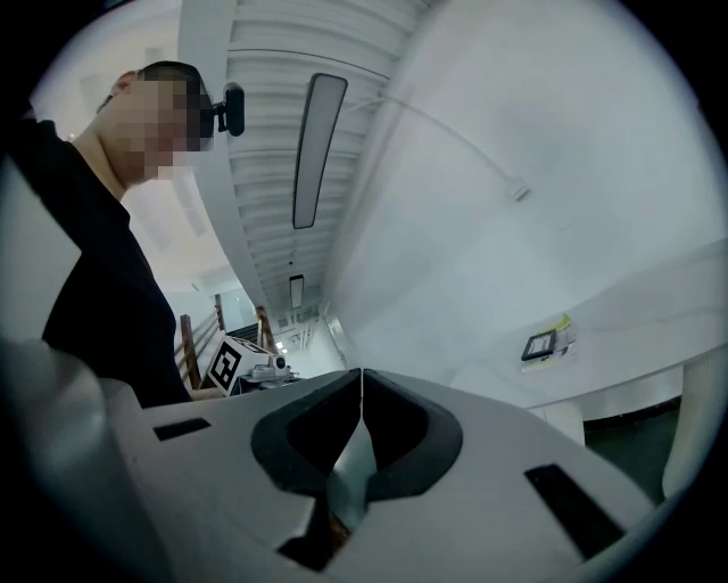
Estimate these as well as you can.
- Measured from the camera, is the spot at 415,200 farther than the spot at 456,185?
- yes
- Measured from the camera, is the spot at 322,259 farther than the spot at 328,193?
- yes
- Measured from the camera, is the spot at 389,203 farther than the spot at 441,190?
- yes
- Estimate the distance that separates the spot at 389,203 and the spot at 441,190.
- 0.48 metres
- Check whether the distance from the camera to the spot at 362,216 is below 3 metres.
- yes
